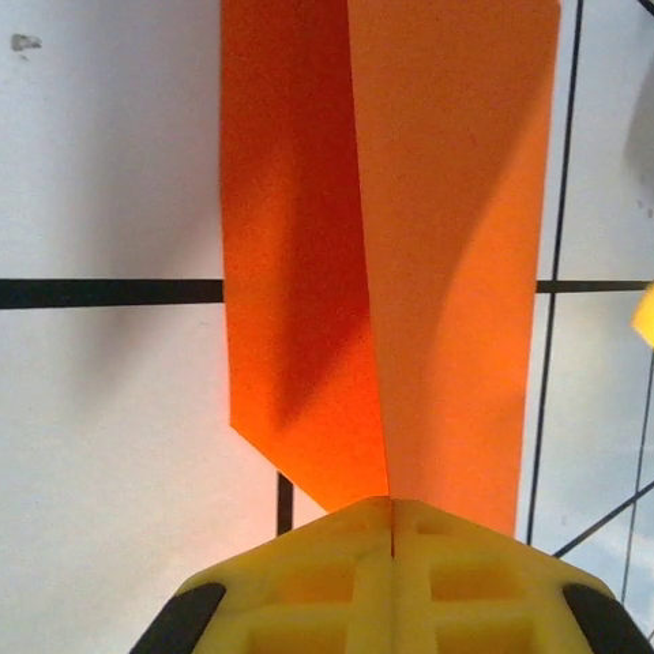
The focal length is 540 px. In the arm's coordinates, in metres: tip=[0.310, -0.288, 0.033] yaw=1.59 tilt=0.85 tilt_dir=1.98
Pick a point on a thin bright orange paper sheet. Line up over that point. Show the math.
Thin bright orange paper sheet: pixel (384, 130)
Where the gripper would land: (317, 492)
Error right in the image ~ 0.017 m
Error up in the image ~ 0.070 m
Image right, in the arm's axes = (cos(yaw), sin(yaw)) = (cos(1.59), sin(1.59)) = (-0.019, 1.000)
Image up, in the arm's axes = (-sin(yaw), cos(yaw)) = (-1.000, -0.019)
Move = error right * image right + error up * image up = 0.017 * (-0.019, 1.000) + 0.070 * (-1.000, -0.019) = (-0.070, 0.016) m
Target = tip + move = (0.310, -0.288) + (-0.070, 0.016) = (0.240, -0.272) m
Length of the move = sqrt((-0.070)**2 + 0.016**2) = 0.072 m
Lined up before the move (within 0.02 m)? 0.072 >= 0.02, so no
